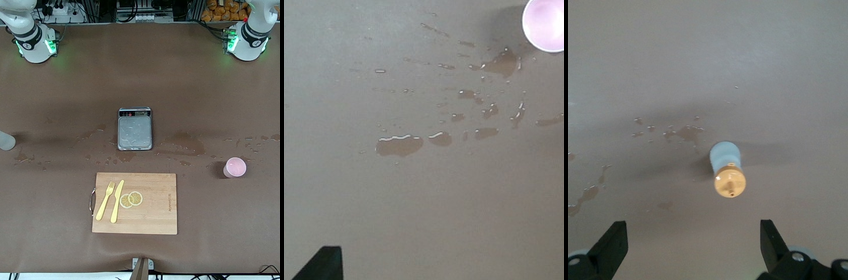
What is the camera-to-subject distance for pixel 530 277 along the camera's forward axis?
0.634 m

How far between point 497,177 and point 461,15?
9.77 inches

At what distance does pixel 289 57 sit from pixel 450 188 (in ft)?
1.020

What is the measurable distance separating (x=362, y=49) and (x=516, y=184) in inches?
12.08

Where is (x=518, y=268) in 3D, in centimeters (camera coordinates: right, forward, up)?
(15.4, 63.4, -21.0)

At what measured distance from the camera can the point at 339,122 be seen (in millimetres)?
622

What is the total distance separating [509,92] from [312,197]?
0.355m

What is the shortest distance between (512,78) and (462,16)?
114 millimetres

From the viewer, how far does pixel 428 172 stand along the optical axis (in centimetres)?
61.8

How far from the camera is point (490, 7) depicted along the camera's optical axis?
0.539 meters

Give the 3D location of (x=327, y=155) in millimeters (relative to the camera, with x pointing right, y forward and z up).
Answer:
(-148, 639, -23)

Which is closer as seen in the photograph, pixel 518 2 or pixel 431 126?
pixel 518 2

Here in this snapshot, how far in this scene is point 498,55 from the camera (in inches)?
21.78

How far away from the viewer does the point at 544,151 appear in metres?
0.578

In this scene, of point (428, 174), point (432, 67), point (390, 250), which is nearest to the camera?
point (432, 67)

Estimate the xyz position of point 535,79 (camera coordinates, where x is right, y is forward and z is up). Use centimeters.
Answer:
(16.2, 55.3, 8.9)

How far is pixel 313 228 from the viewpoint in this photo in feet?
2.221

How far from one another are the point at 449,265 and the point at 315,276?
545mm

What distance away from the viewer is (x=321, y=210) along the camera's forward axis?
0.666 meters

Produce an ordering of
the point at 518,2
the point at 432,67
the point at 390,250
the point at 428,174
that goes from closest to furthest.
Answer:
1. the point at 518,2
2. the point at 432,67
3. the point at 428,174
4. the point at 390,250

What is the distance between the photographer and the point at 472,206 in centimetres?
62.0

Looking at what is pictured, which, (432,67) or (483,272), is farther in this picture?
(483,272)
